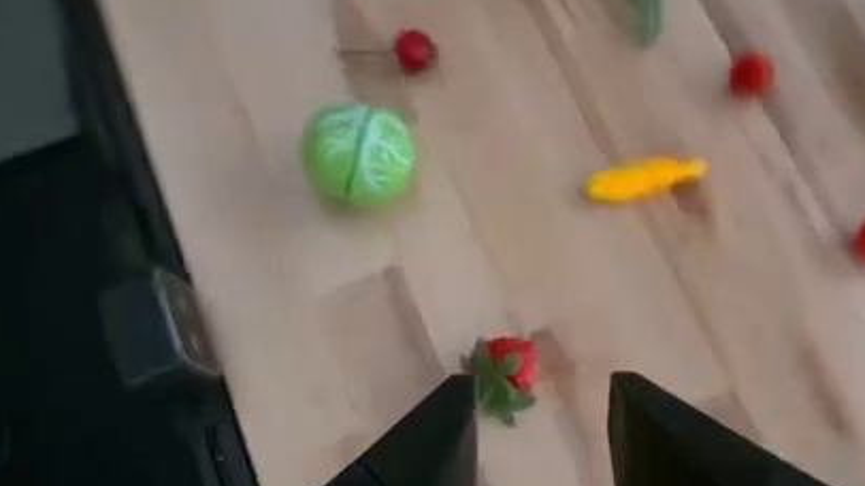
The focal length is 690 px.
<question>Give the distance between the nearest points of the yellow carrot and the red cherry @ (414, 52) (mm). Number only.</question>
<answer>104</answer>
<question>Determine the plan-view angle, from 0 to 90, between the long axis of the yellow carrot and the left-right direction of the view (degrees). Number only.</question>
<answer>18</answer>
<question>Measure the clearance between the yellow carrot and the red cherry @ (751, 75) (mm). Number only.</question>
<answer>50</answer>
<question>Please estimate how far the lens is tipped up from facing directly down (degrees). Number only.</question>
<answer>19</answer>
